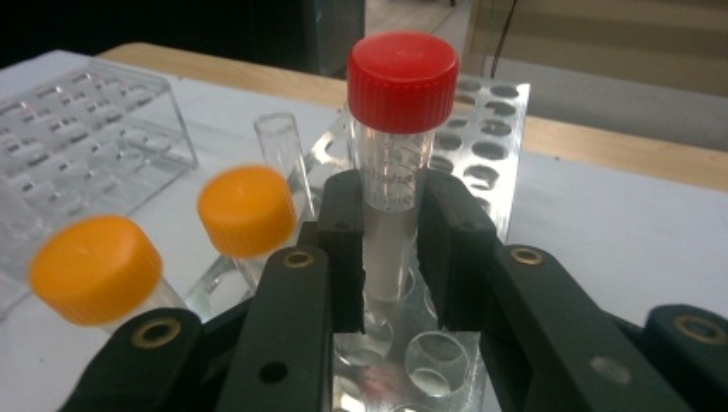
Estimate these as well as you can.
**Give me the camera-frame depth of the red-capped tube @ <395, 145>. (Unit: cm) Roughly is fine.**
~7 cm

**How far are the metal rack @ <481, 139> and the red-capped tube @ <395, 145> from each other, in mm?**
~143 mm

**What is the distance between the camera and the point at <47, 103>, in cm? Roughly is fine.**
~23 cm

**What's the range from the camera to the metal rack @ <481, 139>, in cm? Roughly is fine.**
~20 cm

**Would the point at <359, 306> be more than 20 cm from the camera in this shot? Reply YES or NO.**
NO

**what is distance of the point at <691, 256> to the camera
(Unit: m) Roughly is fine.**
~0.24 m

